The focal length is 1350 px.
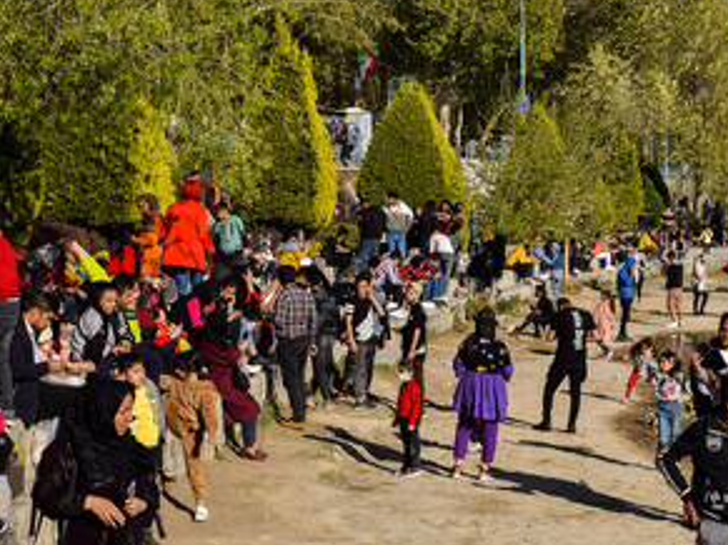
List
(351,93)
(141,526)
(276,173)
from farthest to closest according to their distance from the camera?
(351,93), (276,173), (141,526)

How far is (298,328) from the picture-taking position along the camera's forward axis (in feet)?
51.6

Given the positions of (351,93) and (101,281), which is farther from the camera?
(351,93)

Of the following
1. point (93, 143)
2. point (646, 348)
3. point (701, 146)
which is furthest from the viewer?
point (701, 146)

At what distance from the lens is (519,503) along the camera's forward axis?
14.0 metres

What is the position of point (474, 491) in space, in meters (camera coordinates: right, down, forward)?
(1.18, 2.34, 14.35)

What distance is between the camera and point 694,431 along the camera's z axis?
9.04 metres

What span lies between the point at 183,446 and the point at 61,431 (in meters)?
5.44

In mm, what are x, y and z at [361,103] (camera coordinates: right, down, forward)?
(-85, -7648, 62021)

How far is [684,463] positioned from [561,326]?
2.70 meters

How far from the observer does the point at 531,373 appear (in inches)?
900

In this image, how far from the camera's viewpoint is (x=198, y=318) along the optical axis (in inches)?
569

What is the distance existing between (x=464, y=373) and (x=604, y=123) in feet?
92.1

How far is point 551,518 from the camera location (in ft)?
44.1

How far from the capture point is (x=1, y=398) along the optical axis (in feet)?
38.7

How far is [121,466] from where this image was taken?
23.3 ft

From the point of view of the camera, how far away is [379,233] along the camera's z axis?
82.9 feet

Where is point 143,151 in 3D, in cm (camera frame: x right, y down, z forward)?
(-380, -209, 2384)

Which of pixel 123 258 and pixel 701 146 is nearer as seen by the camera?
pixel 123 258

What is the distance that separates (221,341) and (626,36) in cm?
4742

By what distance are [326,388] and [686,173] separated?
43927mm

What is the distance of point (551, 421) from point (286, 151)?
1408 centimetres

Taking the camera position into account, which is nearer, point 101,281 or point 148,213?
point 101,281
